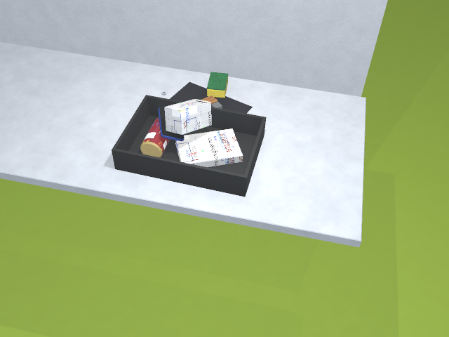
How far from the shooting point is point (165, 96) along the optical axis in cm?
164.7

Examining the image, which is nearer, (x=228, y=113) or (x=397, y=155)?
(x=228, y=113)

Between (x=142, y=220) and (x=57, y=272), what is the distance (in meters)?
0.464

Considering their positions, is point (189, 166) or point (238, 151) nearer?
point (189, 166)

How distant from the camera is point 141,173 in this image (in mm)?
1384

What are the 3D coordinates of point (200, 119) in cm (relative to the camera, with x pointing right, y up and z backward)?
(-6.7, 14.1, -140.4)

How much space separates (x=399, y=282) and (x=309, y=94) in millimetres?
1095

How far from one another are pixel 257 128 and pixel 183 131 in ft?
0.831

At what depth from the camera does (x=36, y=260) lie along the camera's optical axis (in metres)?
2.287

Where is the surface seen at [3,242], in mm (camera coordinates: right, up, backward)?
(-1057, -353, -2354)

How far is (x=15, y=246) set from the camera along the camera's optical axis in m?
2.342

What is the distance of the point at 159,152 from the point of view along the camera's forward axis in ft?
4.592

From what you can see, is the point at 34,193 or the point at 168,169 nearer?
the point at 168,169

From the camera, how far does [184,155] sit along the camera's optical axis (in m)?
1.410

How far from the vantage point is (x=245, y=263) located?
7.569ft

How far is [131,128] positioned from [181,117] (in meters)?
0.183

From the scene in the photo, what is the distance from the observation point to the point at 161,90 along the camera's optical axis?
5.483 ft
